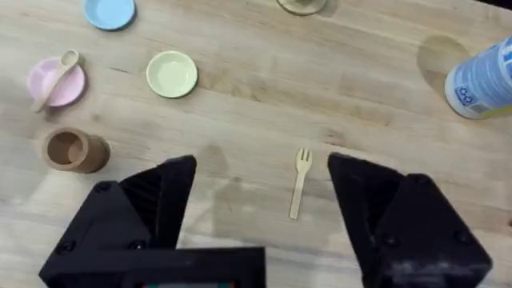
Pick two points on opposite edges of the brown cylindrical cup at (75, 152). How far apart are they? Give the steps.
Actual span ≈ 5.5 cm
Edge pixels: (72, 171), (79, 130)
Span in pixels = sqrt((79 - 72)^2 + (171 - 130)^2) = 42 px
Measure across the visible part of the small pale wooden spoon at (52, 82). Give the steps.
Actual span ≈ 11.2 cm
Edge pixels: (32, 110), (76, 51)
Span in pixels = sqrt((76 - 32)^2 + (110 - 51)^2) = 74 px
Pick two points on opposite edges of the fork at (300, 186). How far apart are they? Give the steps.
Actual span ≈ 11.2 cm
Edge pixels: (297, 218), (305, 149)
Span in pixels = sqrt((305 - 297)^2 + (218 - 149)^2) = 69 px
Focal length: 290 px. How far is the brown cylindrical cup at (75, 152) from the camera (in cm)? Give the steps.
Depth = focal length * actual span / span in pixels = 290 * 5.5 / 42 = 38.0 cm
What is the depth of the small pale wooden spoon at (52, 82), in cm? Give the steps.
Depth = focal length * actual span / span in pixels = 290 * 11.2 / 74 = 43.9 cm
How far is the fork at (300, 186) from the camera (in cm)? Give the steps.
Depth = focal length * actual span / span in pixels = 290 * 11.2 / 69 = 47.1 cm
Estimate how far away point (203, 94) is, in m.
0.480
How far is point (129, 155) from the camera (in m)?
0.446
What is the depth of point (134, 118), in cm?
45.8
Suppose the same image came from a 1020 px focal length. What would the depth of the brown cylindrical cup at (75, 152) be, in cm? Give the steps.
Depth = focal length * actual span / span in pixels = 1020 * 5.5 / 42 = 133.6 cm
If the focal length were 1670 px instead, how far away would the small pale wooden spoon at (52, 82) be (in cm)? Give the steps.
Depth = focal length * actual span / span in pixels = 1670 * 11.2 / 74 = 252.8 cm
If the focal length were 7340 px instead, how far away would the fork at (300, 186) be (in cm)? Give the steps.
Depth = focal length * actual span / span in pixels = 7340 * 11.2 / 69 = 1191.4 cm
